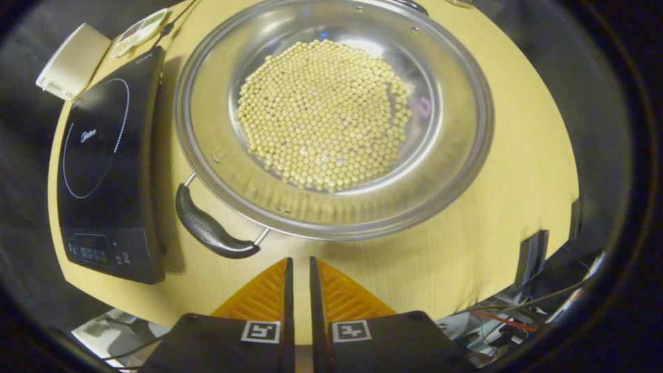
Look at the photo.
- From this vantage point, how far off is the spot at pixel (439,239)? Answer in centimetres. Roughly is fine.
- Approximately 20 centimeters.
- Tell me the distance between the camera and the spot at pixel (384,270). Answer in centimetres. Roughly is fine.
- Close to 20 centimeters.
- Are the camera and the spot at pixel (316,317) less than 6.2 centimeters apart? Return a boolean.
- false
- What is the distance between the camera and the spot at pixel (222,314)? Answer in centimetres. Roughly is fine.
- 7 centimeters, roughly.
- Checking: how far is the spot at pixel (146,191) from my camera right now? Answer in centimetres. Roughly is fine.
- Somewhere near 16 centimeters.
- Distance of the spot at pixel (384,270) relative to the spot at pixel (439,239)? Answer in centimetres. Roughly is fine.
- Somewhere around 7 centimeters.
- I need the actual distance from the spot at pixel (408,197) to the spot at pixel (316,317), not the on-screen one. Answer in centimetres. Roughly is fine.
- I'd say 12 centimeters.
